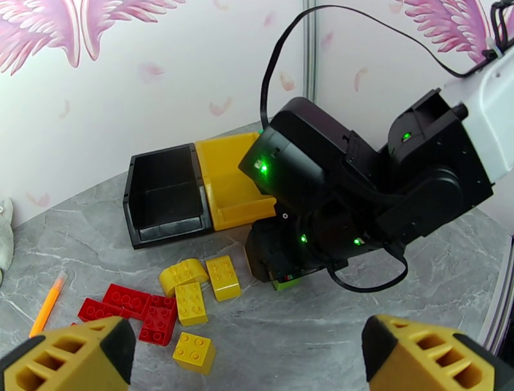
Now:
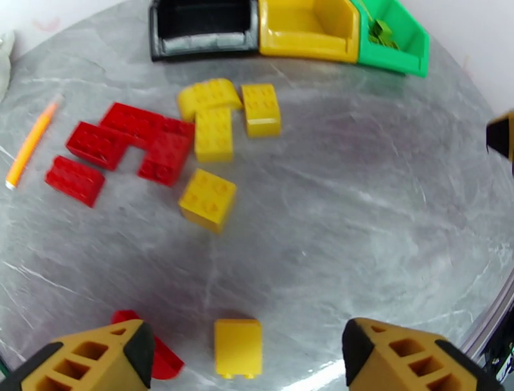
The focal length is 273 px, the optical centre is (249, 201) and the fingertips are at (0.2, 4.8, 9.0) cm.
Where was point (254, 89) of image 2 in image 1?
[215, 262]
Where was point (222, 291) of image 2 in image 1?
out of view
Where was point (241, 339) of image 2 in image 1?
out of view
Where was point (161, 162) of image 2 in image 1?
[155, 329]
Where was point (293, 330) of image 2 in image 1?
out of view
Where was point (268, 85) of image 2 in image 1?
[226, 257]
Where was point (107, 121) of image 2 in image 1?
[108, 299]
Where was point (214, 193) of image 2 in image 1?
[195, 346]
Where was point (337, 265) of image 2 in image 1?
[306, 378]
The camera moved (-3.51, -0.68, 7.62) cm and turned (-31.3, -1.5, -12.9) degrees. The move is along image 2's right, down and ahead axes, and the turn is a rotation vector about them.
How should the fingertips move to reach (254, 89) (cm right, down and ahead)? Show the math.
Match in image 1: (215, 262)
Lens distortion: too large to triangulate
Estimated depth ≈ 25.4 cm
Right of the camera ≈ 0.5 cm
Down from the camera ≈ -11.2 cm
From the fingertips = (right, down, depth) - fingertips = (0.5, -11.2, 25.4) - (0.2, 4.8, 9.0) = (0.3, -16.0, 16.4) cm
Between the fingers? no
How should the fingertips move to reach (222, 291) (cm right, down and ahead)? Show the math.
Match in image 1: out of view, so can't triangulate
Estimated depth ≈ 20.7 cm
Right of the camera ≈ -2.1 cm
Down from the camera ≈ 7.2 cm
From the fingertips = (right, down, depth) - fingertips = (-2.1, 7.2, 20.7) - (0.2, 4.8, 9.0) = (-2.3, 2.4, 11.7) cm
Between the fingers? no
